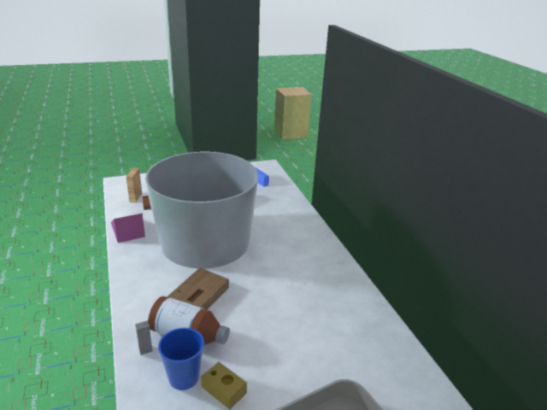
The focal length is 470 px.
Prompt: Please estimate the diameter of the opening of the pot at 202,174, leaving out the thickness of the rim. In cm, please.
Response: about 23.4 centimeters

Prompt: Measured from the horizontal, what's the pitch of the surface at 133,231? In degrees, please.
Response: about 90 degrees

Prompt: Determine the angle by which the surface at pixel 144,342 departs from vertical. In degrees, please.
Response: about 0 degrees

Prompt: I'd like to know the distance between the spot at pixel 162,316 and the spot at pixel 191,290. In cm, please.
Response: about 11.4 centimeters

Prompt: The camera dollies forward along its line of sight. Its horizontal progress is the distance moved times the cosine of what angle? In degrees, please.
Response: about 31 degrees

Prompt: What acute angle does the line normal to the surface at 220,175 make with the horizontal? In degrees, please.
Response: about 5 degrees

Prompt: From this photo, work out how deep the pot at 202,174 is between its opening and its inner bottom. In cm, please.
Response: about 17.3 centimeters

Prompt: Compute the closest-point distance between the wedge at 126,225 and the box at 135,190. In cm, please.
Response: about 7.2 centimeters

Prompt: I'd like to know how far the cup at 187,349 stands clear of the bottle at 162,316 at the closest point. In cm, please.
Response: about 2.1 centimeters

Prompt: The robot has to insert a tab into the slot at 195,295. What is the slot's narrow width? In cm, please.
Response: about 1.4 centimeters

